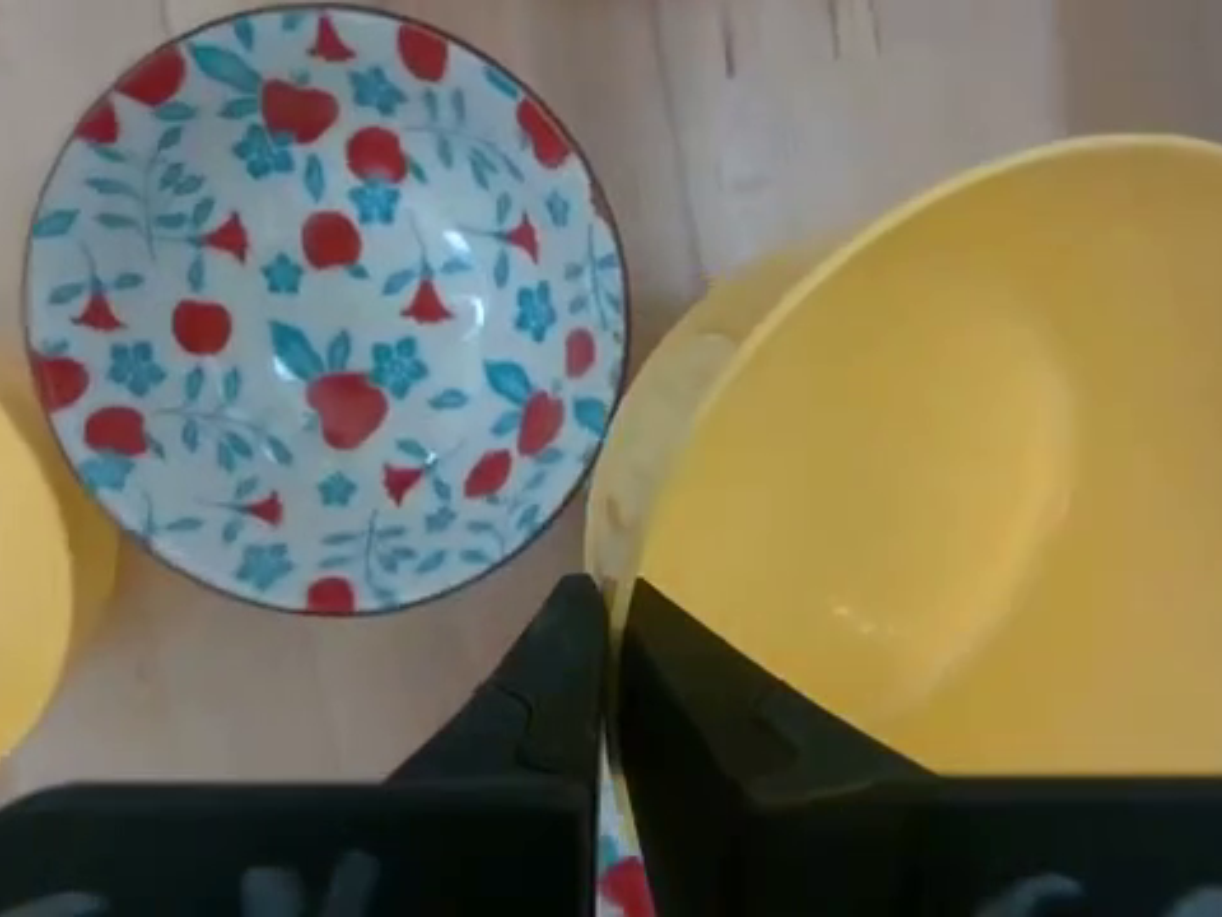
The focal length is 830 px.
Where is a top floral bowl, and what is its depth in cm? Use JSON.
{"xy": [327, 289], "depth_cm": 20.6}
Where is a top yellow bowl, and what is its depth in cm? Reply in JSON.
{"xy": [994, 513], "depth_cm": 14.9}
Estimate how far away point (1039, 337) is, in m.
0.133
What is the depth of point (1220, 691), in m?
0.131
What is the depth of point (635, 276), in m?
0.214
